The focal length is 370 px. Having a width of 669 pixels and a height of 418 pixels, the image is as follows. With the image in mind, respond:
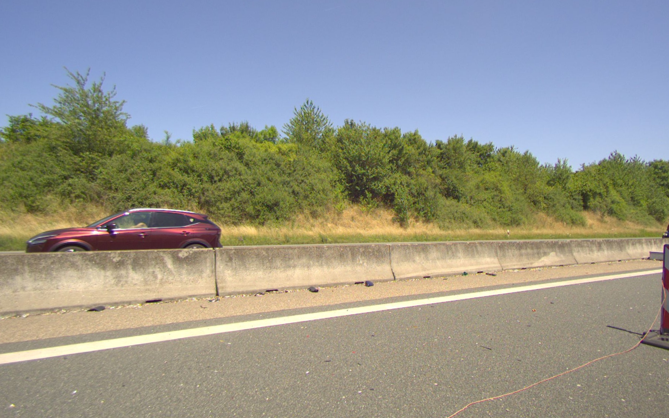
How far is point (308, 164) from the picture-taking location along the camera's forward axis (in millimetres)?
35503

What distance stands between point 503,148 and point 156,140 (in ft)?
186

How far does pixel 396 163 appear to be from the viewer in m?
42.5

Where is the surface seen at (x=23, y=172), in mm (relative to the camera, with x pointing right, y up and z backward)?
(-19266, 2157, -22848)

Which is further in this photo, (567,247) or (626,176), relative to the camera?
(626,176)

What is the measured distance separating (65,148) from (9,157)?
3108mm

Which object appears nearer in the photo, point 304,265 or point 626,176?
point 304,265

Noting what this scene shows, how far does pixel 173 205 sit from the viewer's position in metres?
26.0

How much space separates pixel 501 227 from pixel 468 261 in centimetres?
3278

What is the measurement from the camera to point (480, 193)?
46484 mm

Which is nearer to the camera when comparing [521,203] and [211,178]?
[211,178]

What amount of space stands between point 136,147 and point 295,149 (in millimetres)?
13504

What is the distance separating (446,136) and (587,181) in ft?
96.8

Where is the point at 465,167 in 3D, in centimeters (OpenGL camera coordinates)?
(1855, 566, -5275)

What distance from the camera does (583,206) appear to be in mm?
62726

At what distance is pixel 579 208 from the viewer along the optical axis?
61.0 metres

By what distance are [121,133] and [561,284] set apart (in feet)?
94.9

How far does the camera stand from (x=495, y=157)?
67066mm

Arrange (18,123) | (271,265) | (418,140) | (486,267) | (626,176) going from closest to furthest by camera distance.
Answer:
(271,265) → (486,267) → (18,123) → (418,140) → (626,176)

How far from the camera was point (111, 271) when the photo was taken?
5.76 meters

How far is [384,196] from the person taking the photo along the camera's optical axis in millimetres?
40003

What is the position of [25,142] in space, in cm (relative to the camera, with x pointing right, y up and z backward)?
(-2088, 431, -2488)

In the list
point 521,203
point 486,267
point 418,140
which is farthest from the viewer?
point 521,203
